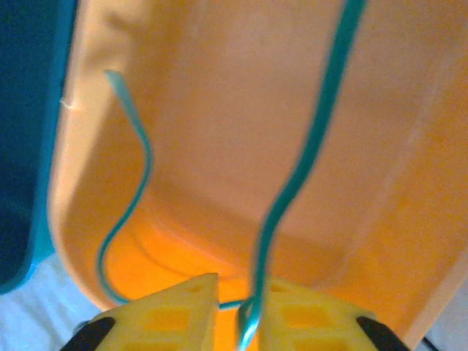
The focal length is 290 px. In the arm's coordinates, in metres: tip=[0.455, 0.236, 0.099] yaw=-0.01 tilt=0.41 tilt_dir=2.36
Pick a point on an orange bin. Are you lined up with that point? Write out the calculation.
Orange bin: pixel (223, 74)
Spot straight below the gripper: (274, 217)
Error right in the picture: about -0.031 m
Error up in the picture: about 0.081 m
Picture right, in the arm's axes = (cos(yaw), sin(yaw)) = (cos(-0.01), sin(-0.01)) = (1.000, -0.010)
Picture up, in the arm's axes = (-sin(yaw), cos(yaw)) = (0.010, 1.000)
Move = error right * picture right + error up * picture up = -0.031 * (1.000, -0.010) + 0.081 * (0.010, 1.000) = (-0.030, 0.081) m
New position = tip + move = (0.455, 0.236) + (-0.030, 0.081) = (0.425, 0.317) m
Distance to move = sqrt((-0.030)^2 + 0.081^2) = 0.086 m
Lined up (within 0.02 m)? 0.086 >= 0.02, so no
